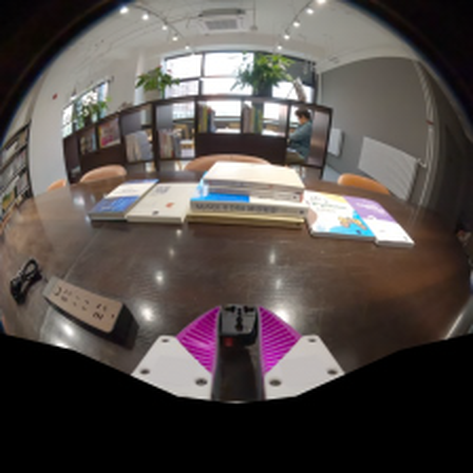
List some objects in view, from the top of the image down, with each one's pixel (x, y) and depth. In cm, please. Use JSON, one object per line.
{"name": "white radiator", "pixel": [336, 136], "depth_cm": 384.7}
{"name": "dark wooden bookshelf", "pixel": [269, 146], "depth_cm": 139.7}
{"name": "orange chair", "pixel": [205, 163], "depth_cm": 79.3}
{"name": "orange chair", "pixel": [110, 172], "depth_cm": 80.5}
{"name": "book", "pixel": [231, 176], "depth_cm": 42.9}
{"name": "orange chair", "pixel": [345, 180], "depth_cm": 80.1}
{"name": "book", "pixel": [121, 201], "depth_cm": 45.0}
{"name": "book", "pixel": [203, 201], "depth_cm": 39.9}
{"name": "book", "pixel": [167, 203], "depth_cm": 45.9}
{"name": "book", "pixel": [328, 214], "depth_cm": 46.5}
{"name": "book", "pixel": [205, 218], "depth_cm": 41.2}
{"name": "book", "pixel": [387, 233], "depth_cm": 40.2}

